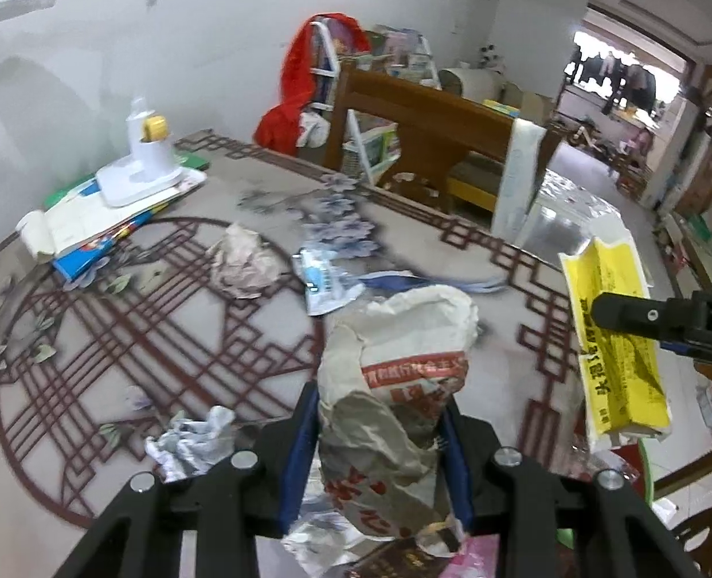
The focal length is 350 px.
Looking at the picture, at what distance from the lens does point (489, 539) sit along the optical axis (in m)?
0.192

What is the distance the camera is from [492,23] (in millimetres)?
2459

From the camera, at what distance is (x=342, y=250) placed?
471 mm

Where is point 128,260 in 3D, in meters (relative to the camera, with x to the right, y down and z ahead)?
(-0.309, -0.041, 0.406)

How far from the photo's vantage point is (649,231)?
273.3 centimetres

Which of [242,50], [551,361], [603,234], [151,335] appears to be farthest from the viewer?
[242,50]

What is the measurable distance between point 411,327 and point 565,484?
61mm

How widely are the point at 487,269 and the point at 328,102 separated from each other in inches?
31.81

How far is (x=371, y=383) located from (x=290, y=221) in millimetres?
440

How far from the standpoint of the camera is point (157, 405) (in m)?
0.276

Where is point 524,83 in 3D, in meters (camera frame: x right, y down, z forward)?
(1.598, -2.033, 2.742)

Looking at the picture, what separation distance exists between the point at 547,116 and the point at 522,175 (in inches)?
115.80

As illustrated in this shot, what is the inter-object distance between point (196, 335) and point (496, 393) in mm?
317

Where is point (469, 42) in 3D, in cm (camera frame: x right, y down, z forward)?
(86.2, -199.3, 221.4)

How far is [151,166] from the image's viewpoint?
0.475 metres

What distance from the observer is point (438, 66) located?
77.48 inches

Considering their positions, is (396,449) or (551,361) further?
(551,361)

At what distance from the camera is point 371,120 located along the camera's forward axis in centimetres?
115.8

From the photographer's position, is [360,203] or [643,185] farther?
[643,185]

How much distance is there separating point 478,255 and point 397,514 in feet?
1.493

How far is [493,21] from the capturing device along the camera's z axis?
2443mm

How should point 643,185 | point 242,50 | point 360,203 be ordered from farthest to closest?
point 643,185, point 242,50, point 360,203

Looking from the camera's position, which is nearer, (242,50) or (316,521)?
(316,521)
